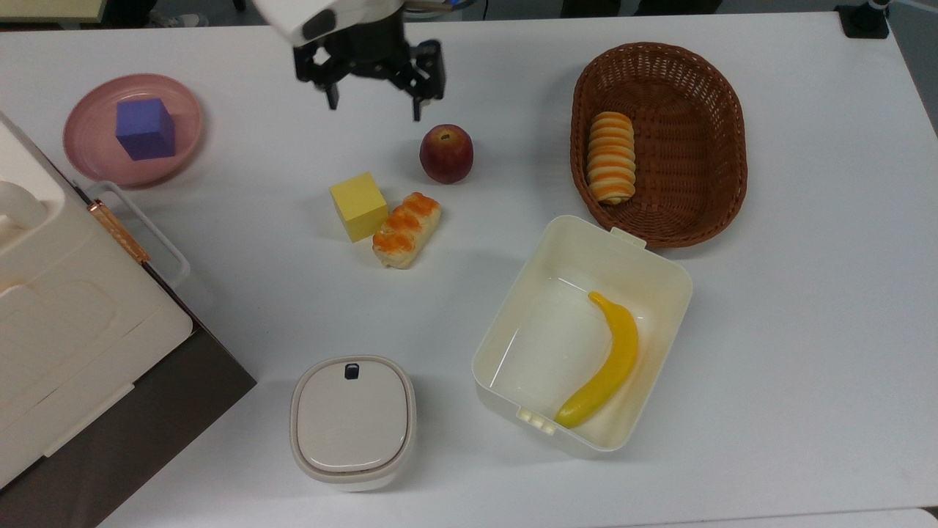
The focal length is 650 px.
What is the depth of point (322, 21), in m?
0.52
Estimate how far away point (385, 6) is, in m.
0.54
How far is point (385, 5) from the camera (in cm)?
53.8
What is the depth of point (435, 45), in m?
0.62
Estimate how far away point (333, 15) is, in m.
0.52
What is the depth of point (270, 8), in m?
0.51
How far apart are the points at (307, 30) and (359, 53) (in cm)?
7.4
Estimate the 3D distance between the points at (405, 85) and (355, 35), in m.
0.09
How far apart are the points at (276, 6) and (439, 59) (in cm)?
17.7
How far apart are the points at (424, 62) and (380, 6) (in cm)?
9.5
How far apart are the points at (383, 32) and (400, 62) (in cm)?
5.8
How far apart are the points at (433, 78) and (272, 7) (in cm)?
17.6
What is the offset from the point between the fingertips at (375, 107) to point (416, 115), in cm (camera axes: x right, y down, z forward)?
4.6, 1.2, -1.4
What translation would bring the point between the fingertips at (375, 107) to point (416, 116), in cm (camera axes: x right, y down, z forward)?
4.6, 1.3, -1.4
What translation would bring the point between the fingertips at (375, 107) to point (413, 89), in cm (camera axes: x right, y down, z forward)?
4.6, -0.5, -5.5
